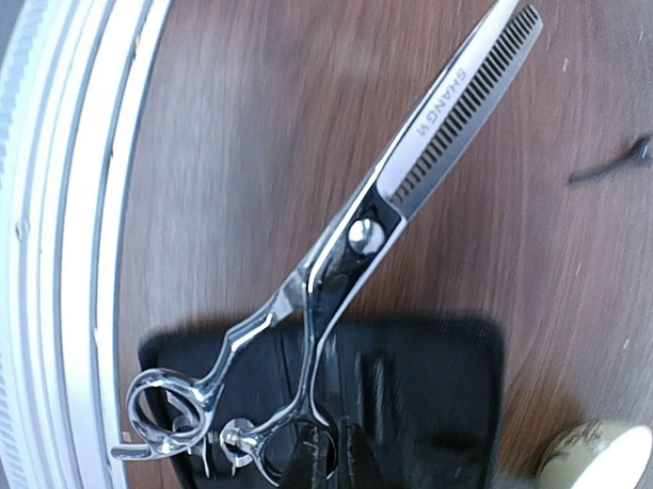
| more remote of the surface at column 258, row 135 and the surface at column 622, row 287 | surface at column 622, row 287 |
| more remote of the surface at column 27, row 207 and the surface at column 523, row 78 | surface at column 523, row 78 |
| more remote of the surface at column 561, row 124 and the surface at column 47, row 308 | surface at column 561, row 124 |
| estimated 3D distance, the surface at column 146, row 228 to the surface at column 47, row 308 (m) | 0.093 |
| d(the surface at column 27, row 207, the surface at column 622, row 287) (m) | 0.456 |
